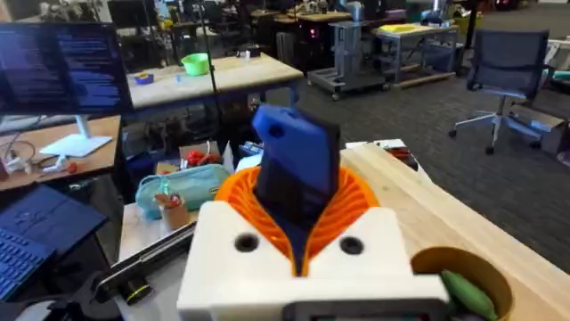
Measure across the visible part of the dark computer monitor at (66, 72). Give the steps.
Physical span ≈ 37.4 cm
Edges: (66, 23), (66, 113)
Span in the image = 113 - 23 = 90 px
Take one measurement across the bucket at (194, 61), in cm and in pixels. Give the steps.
Physical span ≈ 17.9 cm
Edges: (184, 66), (207, 62)
Span in the image = √((207 - 184)² + (66 - 62)²) = 23 px
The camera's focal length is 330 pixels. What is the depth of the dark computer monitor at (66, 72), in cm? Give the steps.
Depth = focal length · physical span / span in the image = 330 · 37.4 / 90 = 137.1 cm
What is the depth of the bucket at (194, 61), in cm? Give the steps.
Depth = focal length · physical span / span in the image = 330 · 17.9 / 23 = 256.8 cm
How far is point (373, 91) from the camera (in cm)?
417.1
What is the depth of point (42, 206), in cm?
85.6
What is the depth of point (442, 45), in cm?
454.0
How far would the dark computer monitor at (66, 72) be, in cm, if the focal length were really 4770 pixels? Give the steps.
Depth = focal length · physical span / span in the image = 4770 · 37.4 / 90 = 1982.2 cm
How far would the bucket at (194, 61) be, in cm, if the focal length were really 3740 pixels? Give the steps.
Depth = focal length · physical span / span in the image = 3740 · 17.9 / 23 = 2910.7 cm
